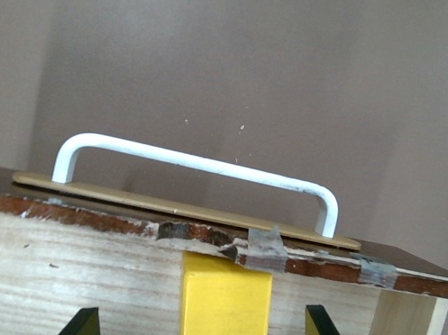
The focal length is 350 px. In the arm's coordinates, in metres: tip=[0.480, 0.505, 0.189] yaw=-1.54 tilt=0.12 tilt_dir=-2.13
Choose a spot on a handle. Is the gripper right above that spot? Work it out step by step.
Handle: at (64, 167)
Spot straight below the gripper: (200, 289)
Gap right in the picture ~ -0.071 m
Gap up in the picture ~ 0.065 m
Picture right, in the arm's axes = (cos(yaw), sin(yaw)) = (cos(-1.54), sin(-1.54)) = (0.031, -1.000)
Picture up, in the arm's axes = (-sin(yaw), cos(yaw)) = (1.000, 0.031)
Move = gap right * picture right + gap up * picture up = -0.071 * (0.031, -1.000) + 0.065 * (1.000, 0.031) = (0.063, 0.073) m
Goal = tip + move = (0.480, 0.505) + (0.063, 0.073) = (0.543, 0.578) m
Length of the move = sqrt(0.063**2 + 0.073**2) = 0.096 m
Lined up (within 0.02 m)? 0.096 >= 0.02, so no
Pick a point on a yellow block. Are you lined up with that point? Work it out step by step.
Yellow block: at (226, 296)
Spot straight below the gripper: (200, 289)
Gap right in the picture ~ 0.014 m
Gap up in the picture ~ -0.004 m
Picture right, in the arm's axes = (cos(yaw), sin(yaw)) = (cos(-1.54), sin(-1.54)) = (0.031, -1.000)
Picture up, in the arm's axes = (-sin(yaw), cos(yaw)) = (1.000, 0.031)
Move = gap right * picture right + gap up * picture up = 0.014 * (0.031, -1.000) + (-0.004) * (1.000, 0.031) = (-0.004, -0.014) m
Goal = tip + move = (0.480, 0.505) + (-0.004, -0.014) = (0.476, 0.491) m
Length of the move = sqrt((-0.004)**2 + (-0.014)**2) = 0.015 m
Lined up (within 0.02 m)? 0.015 < 0.02, so yes
